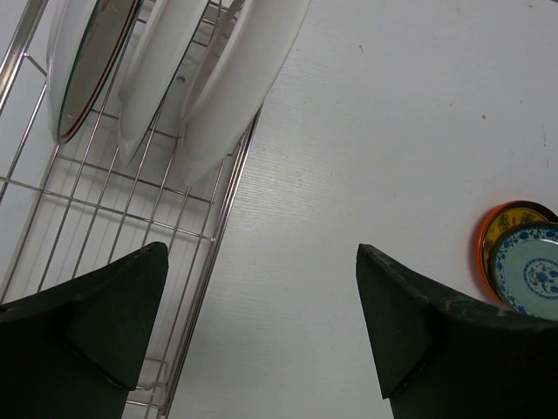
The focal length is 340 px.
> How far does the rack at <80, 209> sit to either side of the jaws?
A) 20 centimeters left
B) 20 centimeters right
A
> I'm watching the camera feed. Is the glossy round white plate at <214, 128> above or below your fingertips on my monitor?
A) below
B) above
B
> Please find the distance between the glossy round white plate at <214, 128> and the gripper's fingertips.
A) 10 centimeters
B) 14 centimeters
A
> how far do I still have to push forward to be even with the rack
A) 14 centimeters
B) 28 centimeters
A
